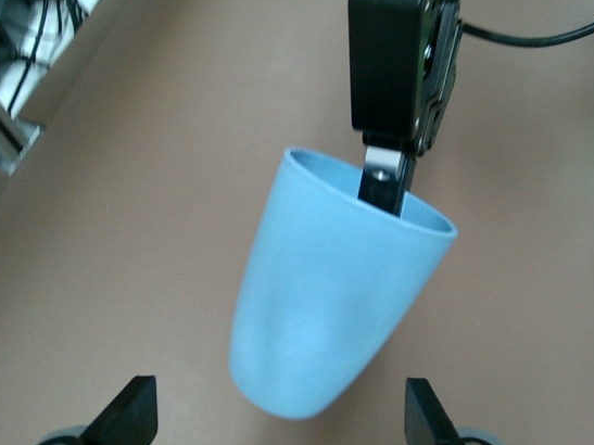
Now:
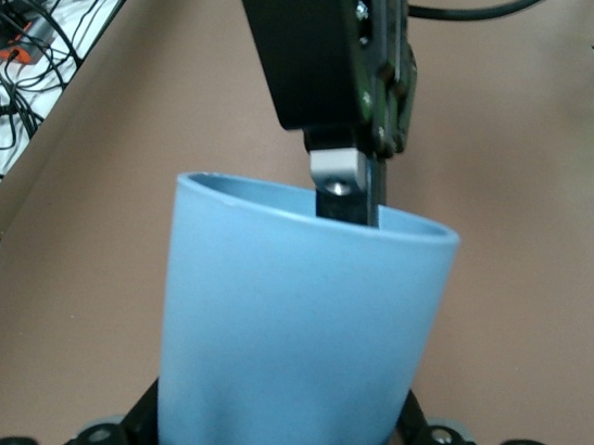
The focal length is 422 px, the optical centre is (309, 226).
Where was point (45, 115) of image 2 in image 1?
[90, 10]
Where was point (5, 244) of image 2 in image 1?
[50, 133]
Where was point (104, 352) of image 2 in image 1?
[133, 244]
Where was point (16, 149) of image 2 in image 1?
[61, 40]
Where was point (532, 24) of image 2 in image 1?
[582, 3]
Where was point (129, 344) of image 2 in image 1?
[155, 241]
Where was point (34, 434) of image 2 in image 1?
[71, 300]
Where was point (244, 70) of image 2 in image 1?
out of view
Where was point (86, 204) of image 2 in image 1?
[125, 108]
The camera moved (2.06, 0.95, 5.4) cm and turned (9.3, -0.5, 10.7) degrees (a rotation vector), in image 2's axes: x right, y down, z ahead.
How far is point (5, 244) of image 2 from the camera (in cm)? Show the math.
In image 1: (50, 133)
Lens distortion: small
With the camera's turn undone = (50, 133) rotated by (-9.3, 0.5, -10.7) degrees = (52, 251)
Parallax in x = 52 - 5 = 47 px
Pixels from centre = 52 - 309 = -257 px
Depth = (focal length * move right - pixels from centre * move ahead) / parallax = (422 * 2.06 - (-257) * 5.4) / 47 = (869.32 - (-1387.8)) / 47 = 2257.12 / 47 = 48.0 cm
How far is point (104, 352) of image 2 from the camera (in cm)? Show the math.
In image 1: (133, 244)
Lens distortion: small
With the camera's turn undone = (133, 244) rotated by (-9.3, 0.5, -10.7) degrees = (146, 346)
Parallax in x = 146 - 104 = 42 px
Pixels from centre = 146 - 309 = -163 px
Depth = (focal length * move right - pixels from centre * move ahead) / parallax = (422 * 2.06 - (-163) * 5.4) / 42 = (869.32 - (-880.2)) / 42 = 1749.52 / 42 = 41.7 cm
